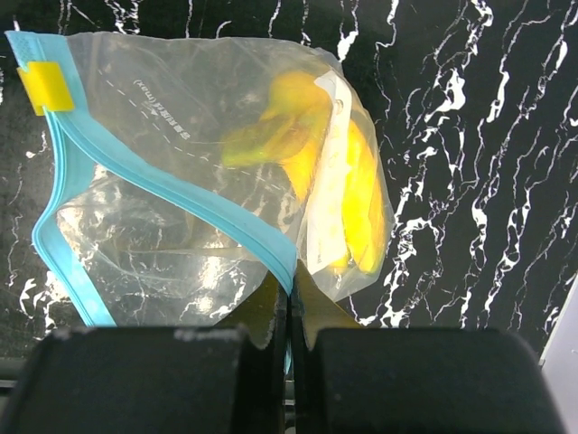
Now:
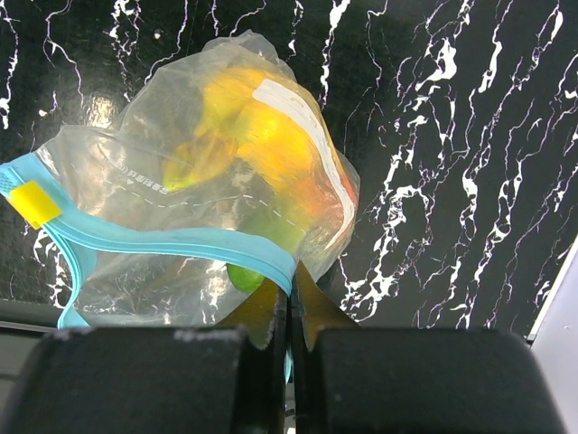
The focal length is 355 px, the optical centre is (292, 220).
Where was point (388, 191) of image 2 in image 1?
[398, 224]
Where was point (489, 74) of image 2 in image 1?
[496, 104]
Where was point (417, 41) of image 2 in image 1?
[426, 72]
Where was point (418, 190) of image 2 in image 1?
[428, 222]
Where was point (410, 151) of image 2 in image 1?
[420, 183]
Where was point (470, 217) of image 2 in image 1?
[480, 247]
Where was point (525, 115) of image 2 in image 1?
[532, 143]
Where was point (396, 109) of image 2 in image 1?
[405, 141]
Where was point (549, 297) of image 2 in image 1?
[558, 322]
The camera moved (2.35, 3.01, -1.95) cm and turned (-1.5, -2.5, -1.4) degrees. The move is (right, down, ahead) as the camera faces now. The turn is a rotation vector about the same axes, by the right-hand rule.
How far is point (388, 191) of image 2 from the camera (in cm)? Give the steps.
Match in image 1: (398, 224)
Lens distortion: small
With the camera's turn undone = (398, 224) rotated by (1.5, 2.5, 1.4) degrees = (415, 218)
Parallax in x = 415 − 388 = 27 px
Pixels from centre = 415 − 292 = 123 px
Depth = (focal length × move right − pixels from centre × move ahead) / parallax = (355 × 2.35 − 123 × (-1.95)) / 27 = (834.25 − (-239.85)) / 27 = 1074.1 / 27 = 39.8 cm
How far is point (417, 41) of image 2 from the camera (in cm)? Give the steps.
Match in image 1: (426, 72)
Lens distortion: small
With the camera's turn undone = (426, 72) rotated by (1.5, 2.5, 1.4) degrees = (449, 62)
Parallax in x = 449 − 417 = 32 px
Pixels from centre = 449 − 292 = 157 px
Depth = (focal length × move right − pixels from centre × move ahead) / parallax = (355 × 2.35 − 157 × (-1.95)) / 32 = (834.25 − (-306.15)) / 32 = 1140.4 / 32 = 35.6 cm
